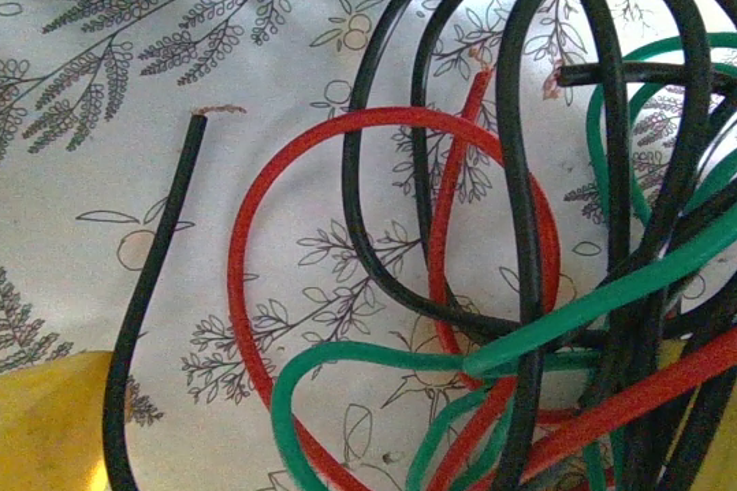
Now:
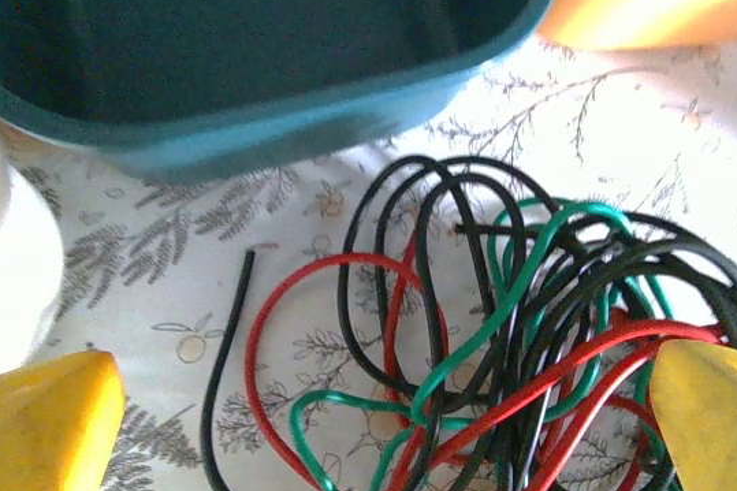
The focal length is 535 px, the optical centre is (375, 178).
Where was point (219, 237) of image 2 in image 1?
[178, 80]
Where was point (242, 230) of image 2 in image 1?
[214, 69]
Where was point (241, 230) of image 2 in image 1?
[212, 69]
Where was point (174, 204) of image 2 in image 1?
[105, 28]
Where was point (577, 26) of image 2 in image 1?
out of view
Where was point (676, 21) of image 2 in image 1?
out of view
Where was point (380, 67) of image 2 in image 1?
out of view
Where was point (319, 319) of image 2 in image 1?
[336, 206]
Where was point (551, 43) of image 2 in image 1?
out of view
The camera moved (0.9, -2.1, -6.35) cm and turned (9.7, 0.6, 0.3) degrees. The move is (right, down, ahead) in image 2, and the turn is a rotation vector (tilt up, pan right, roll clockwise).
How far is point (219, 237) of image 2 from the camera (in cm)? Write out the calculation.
Match in image 1: (178, 80)
Lens distortion: small
With the camera's turn undone = (178, 80) rotated by (-9.7, -0.6, -0.3) degrees = (175, 172)
Shift in y = 172 - 237 = -65 px
Pixels from centre = 172 - 178 = -6 px
Depth = (focal length * move down - pixels from centre * move ahead) / shift = (535 * (-2.1) - (-6) * (-6.35)) / (-65) = (-1123.5 - 38.1) / (-65) = -1161.6 / (-65) = 17.9 cm
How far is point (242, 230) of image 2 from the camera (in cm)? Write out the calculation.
Match in image 1: (214, 69)
Lens distortion: small
With the camera's turn undone = (214, 69) rotated by (-9.7, -0.6, -0.3) degrees = (211, 162)
Shift in y = 162 - 230 = -68 px
Pixels from centre = 162 - 178 = -16 px
Depth = (focal length * move down - pixels from centre * move ahead) / shift = (535 * (-2.1) - (-16) * (-6.35)) / (-68) = (-1123.5 - 101.6) / (-68) = -1225.1 / (-68) = 18.0 cm
